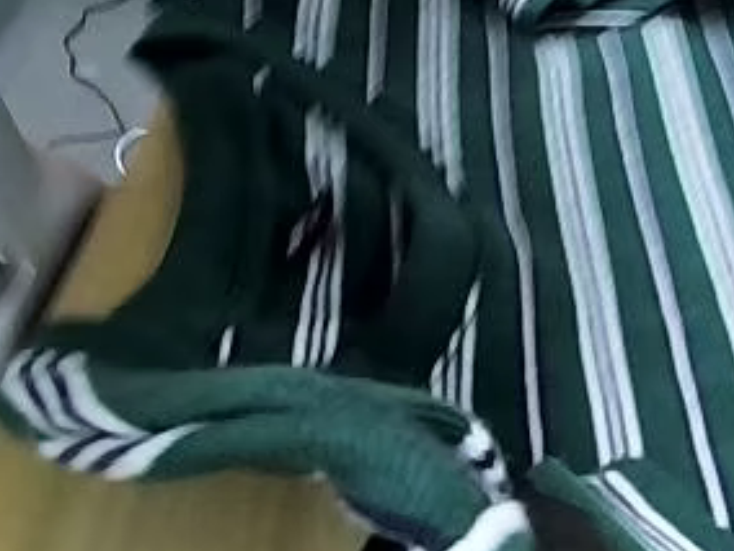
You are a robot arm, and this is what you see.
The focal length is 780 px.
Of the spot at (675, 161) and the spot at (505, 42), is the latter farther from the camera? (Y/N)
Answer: Y.
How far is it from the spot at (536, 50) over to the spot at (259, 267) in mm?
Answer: Around 136mm.
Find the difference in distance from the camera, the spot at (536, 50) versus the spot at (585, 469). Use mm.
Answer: Around 117mm.
